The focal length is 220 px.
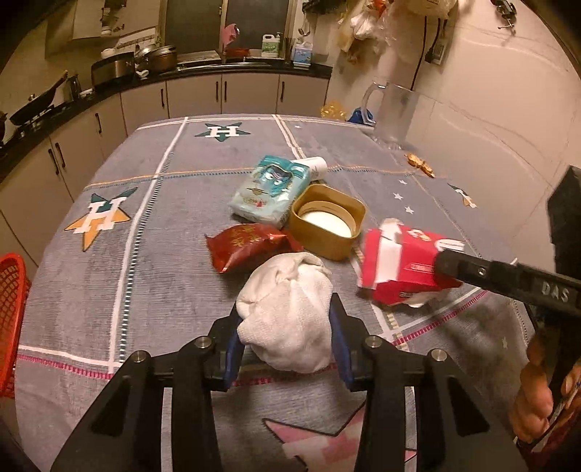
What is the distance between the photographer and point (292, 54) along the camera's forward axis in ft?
4.323

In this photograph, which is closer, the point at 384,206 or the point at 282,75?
the point at 384,206

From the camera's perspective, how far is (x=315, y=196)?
0.734 ft

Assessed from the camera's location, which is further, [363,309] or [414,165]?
[414,165]

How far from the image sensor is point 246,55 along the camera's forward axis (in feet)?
4.402

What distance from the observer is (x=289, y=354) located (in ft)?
0.293

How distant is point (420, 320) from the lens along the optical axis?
0.527 ft

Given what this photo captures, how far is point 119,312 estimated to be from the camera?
128mm

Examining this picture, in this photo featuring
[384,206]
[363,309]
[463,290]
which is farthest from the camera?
[384,206]

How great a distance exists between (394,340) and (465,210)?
320 mm

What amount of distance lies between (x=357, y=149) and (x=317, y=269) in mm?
361

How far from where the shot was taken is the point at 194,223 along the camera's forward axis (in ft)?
0.663

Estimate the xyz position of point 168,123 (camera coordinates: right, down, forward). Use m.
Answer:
(-0.266, -0.261, 0.393)

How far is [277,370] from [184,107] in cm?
155.0

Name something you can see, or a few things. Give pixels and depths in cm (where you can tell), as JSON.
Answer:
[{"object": "tan square tub", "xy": [327, 222]}, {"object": "teal packet", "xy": [272, 189], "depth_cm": 20.6}, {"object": "crumpled white cloth wad", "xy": [287, 309], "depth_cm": 9.1}, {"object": "red foil snack wrapper", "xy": [247, 243], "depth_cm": 15.3}, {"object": "clear pitcher", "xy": [394, 113]}, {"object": "red basket", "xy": [11, 316]}]

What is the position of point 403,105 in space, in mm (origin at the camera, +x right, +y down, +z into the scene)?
(252, -296, 373)

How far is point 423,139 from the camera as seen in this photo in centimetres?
59.0

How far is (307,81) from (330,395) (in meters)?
1.569
